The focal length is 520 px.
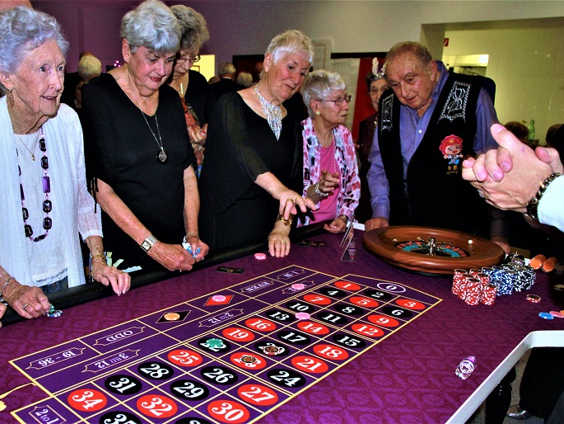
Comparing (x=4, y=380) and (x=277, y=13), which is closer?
(x=4, y=380)

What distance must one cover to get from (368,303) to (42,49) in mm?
1441

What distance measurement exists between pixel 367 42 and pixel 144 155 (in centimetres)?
643

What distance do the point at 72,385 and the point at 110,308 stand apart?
473 mm

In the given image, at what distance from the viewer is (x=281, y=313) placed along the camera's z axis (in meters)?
1.70

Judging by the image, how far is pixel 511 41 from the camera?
304 inches

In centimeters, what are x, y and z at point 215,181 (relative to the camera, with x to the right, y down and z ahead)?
(-37, -16, 285)

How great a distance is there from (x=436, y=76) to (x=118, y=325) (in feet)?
7.21

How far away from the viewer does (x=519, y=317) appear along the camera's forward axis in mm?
1802

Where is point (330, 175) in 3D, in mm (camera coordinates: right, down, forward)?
(241, -182, 2580)

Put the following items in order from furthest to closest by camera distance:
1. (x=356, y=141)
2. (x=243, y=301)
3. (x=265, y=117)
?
(x=356, y=141) > (x=265, y=117) > (x=243, y=301)

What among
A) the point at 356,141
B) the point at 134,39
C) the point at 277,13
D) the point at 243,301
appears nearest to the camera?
the point at 243,301

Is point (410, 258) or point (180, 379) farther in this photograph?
point (410, 258)

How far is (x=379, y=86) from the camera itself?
469cm

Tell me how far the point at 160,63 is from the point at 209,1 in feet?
28.3

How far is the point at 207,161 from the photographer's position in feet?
9.45

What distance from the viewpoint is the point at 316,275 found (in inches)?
82.0

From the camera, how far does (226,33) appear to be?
9952 mm

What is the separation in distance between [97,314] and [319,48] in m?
7.66

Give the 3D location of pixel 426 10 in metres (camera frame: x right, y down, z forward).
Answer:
(2.03, -2.82, 7.29)

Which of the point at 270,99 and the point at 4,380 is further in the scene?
the point at 270,99

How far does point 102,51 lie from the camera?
11.6 m

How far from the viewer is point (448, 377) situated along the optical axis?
1.35m
